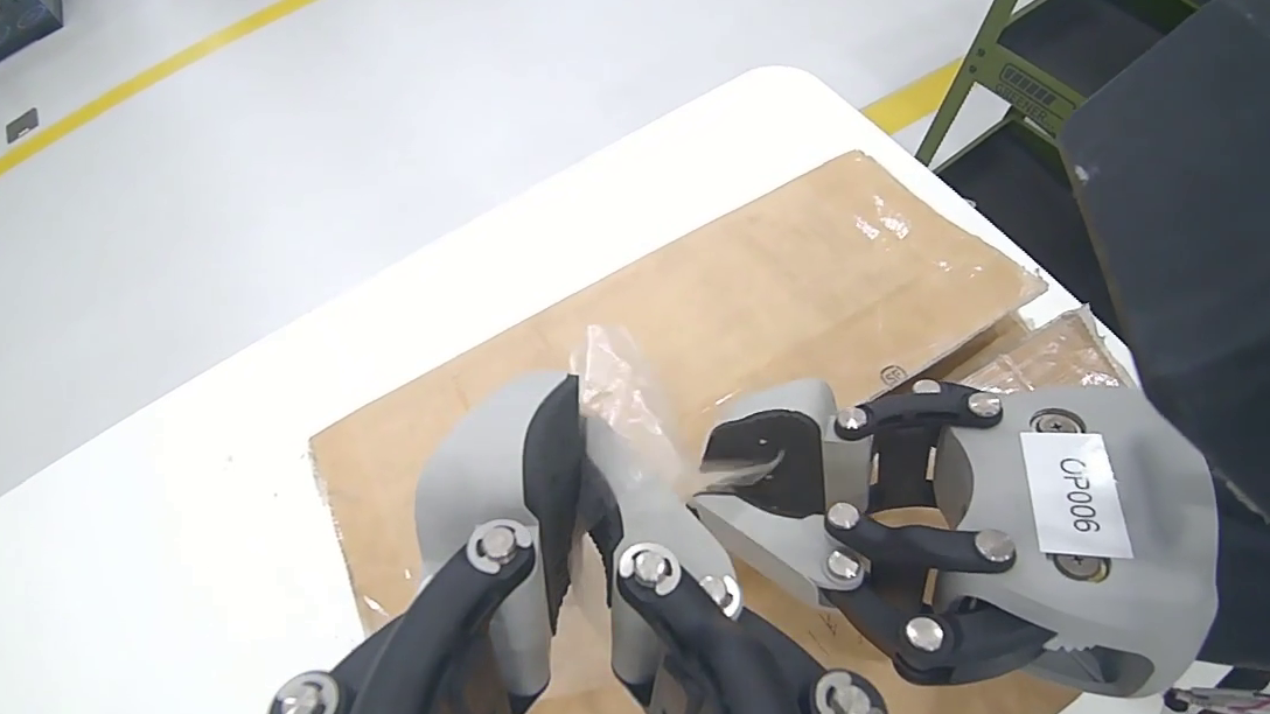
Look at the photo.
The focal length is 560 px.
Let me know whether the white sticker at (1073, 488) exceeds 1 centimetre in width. Yes.
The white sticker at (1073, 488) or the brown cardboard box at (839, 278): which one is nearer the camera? The white sticker.
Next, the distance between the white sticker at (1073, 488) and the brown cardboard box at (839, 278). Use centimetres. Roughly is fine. 15 centimetres.
